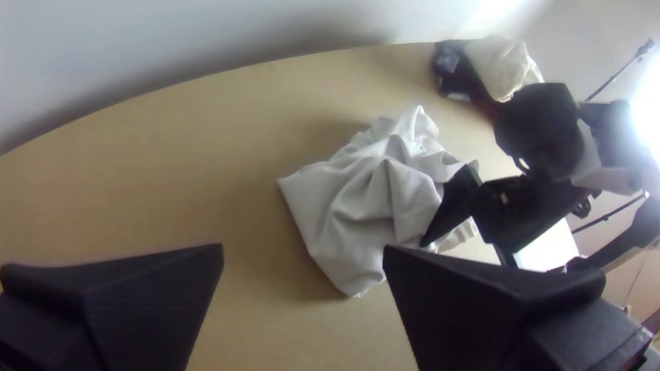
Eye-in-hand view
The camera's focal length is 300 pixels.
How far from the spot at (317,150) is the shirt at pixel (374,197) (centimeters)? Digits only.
13.6

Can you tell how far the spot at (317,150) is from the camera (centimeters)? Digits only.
44.0

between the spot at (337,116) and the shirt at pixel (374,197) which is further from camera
spot at (337,116)

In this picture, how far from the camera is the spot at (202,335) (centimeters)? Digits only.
28.5

